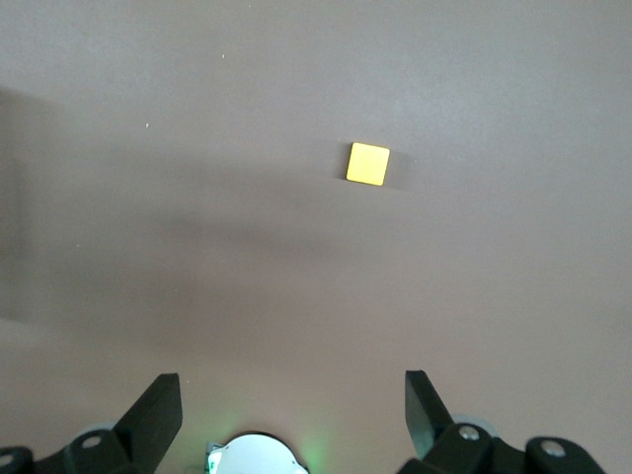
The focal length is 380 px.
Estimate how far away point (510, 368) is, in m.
0.622
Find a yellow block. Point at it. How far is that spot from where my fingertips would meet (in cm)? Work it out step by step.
Where the fingertips would meet: at (293, 377), depth ≈ 16.4 cm
Yellow block: at (369, 160), depth ≈ 51.9 cm
Ahead = object depth − fingertip depth = 51.9 − 16.4 = 35.5 cm
Right of the fingertips ≈ 8.0 cm
Down from the fingertips ≈ -16.6 cm
Distance = √(ahead² + right² + down²) = √(35.5² + 8.0² + (-16.6)²) = 40.0 cm
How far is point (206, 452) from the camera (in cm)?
72.6
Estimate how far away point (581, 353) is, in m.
0.603
